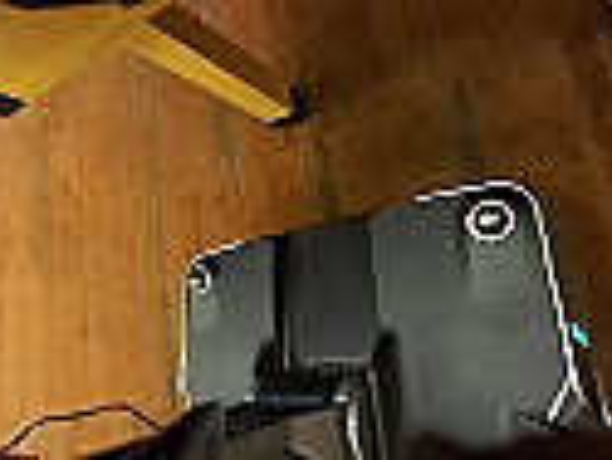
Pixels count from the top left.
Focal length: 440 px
Q: What's the range from the camera to point (423, 364) in mm? Tell me briefly.
A: Roughly 578 millimetres from the viewpoint.
Q: Which has the larger distance to the camera, point (222, 129) or point (149, 139)? Tell me briefly.
A: Point (149, 139), I'd say.
Q: Locate a yellow leg and estimate the distance from the camera (mm). Write none for anything that's not in the picture.
A: (217, 75), 843 millimetres
